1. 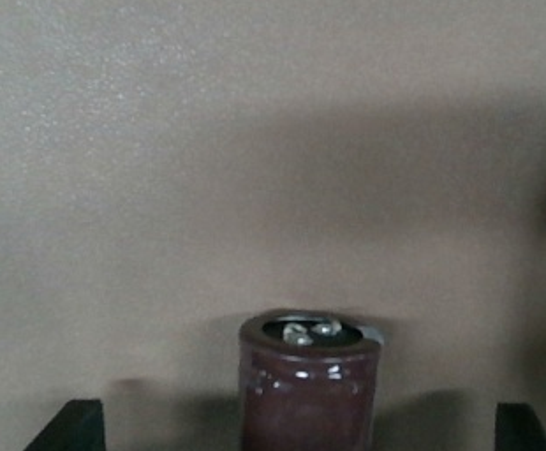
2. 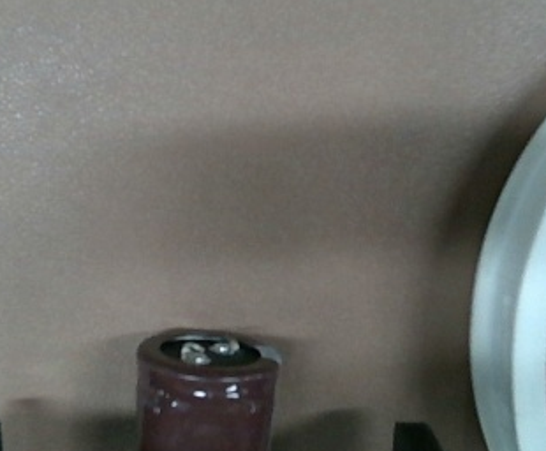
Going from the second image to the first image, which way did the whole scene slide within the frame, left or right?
Right.
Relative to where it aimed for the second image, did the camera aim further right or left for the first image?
Left.
